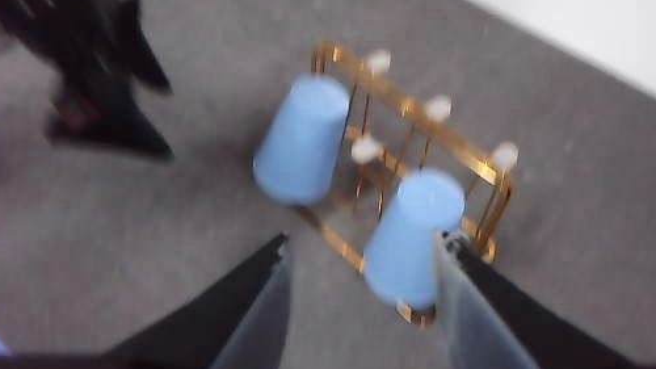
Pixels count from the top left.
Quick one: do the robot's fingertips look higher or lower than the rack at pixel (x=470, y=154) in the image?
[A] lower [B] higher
A
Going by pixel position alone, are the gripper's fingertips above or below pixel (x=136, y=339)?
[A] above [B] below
A
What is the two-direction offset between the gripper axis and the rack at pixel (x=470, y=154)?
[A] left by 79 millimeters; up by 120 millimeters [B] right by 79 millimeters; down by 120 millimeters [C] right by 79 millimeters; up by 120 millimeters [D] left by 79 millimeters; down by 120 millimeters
B
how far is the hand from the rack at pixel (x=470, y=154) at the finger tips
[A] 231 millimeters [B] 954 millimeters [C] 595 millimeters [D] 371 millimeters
D
